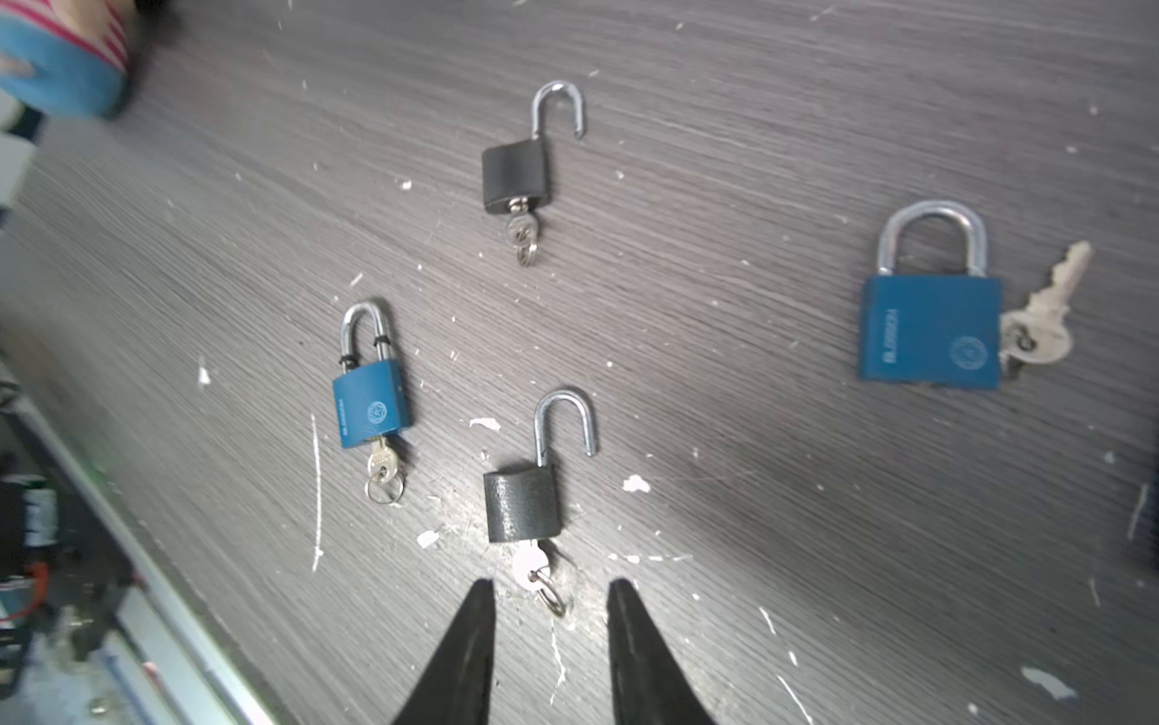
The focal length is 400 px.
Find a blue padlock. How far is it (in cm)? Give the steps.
Location: (927, 315)
Edge pixels: (929, 382), (937, 200)
Apparent size = √((937 - 929)² + (382 - 200)²) = 182 px
Actual size ≈ 6.2 cm
Distance from the camera = focal length × actual size / apparent size = 400 × 6.2 / 182 = 13.6 cm
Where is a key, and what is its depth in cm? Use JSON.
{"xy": [1028, 343], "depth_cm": 13.6}
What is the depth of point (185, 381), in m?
0.268
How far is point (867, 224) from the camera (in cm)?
15.7
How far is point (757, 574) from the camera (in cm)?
15.5
